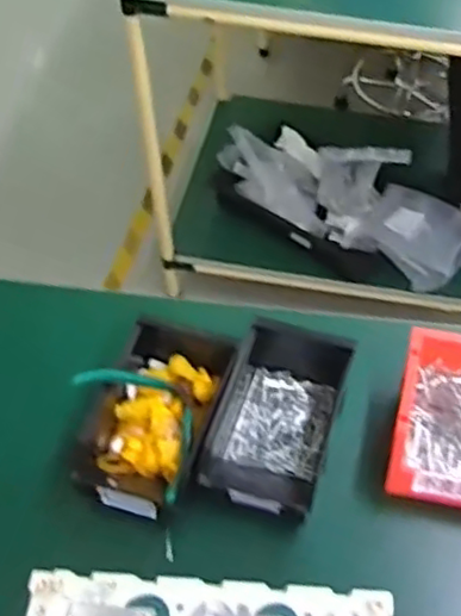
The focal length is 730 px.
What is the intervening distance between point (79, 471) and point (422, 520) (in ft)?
1.07

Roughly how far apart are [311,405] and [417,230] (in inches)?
41.71

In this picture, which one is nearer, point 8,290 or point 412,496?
point 412,496

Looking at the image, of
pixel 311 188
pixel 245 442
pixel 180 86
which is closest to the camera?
pixel 245 442

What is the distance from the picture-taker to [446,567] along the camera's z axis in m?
0.68

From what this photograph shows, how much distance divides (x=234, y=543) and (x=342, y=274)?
1.14 metres

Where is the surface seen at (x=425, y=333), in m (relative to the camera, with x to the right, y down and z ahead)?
(0.191, 0.025, 0.704)

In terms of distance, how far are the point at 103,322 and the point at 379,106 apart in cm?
182.5

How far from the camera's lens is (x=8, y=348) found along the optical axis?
845 millimetres

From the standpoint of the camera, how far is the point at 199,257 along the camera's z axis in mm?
1840

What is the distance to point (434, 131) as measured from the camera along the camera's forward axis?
6.445 ft

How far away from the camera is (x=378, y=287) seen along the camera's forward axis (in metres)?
1.69

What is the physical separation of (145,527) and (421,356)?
30.6 cm

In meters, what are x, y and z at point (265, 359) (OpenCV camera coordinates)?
(0.037, 0.055, 0.776)

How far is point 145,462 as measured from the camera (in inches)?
27.23

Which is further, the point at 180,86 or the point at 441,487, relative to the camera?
the point at 180,86

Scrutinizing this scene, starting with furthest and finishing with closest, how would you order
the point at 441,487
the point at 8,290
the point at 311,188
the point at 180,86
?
the point at 180,86 > the point at 311,188 > the point at 8,290 > the point at 441,487

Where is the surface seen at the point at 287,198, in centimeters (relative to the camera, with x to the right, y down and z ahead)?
(14.1, -26.1, 181.4)

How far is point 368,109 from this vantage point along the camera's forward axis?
7.968 feet

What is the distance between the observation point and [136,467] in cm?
69.1

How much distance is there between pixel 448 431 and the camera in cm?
67.8

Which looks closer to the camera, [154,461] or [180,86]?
[154,461]

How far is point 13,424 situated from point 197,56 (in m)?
1.81
